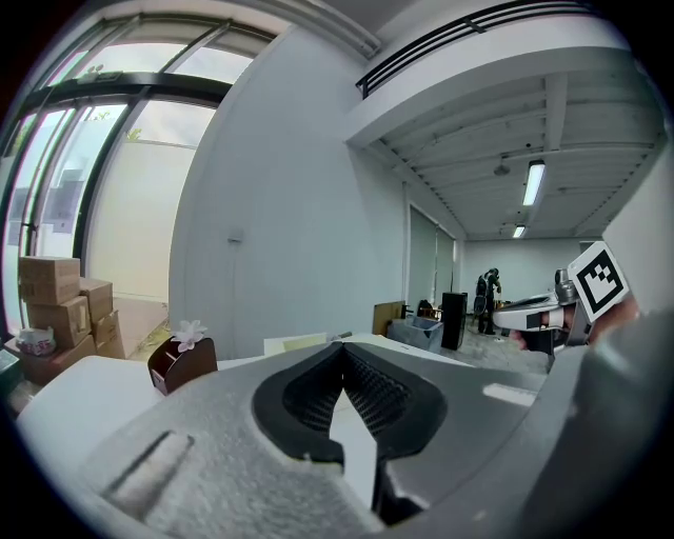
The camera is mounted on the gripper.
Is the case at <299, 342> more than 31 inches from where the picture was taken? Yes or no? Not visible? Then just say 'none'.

no

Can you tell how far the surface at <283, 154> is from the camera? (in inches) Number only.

40.2

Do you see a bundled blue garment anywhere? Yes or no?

no

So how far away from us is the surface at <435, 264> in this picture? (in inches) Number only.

128.1

